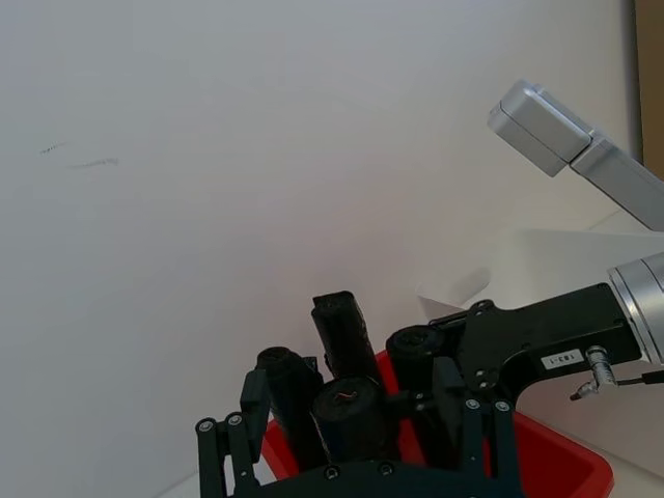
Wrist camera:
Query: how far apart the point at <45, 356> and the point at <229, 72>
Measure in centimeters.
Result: 33.2
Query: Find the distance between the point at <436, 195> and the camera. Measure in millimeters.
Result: 574
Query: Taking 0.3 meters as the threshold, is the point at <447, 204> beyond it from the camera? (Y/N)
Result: Y
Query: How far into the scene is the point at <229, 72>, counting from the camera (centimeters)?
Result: 42.9
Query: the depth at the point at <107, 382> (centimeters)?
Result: 40.5
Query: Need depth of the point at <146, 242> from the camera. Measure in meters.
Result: 0.410
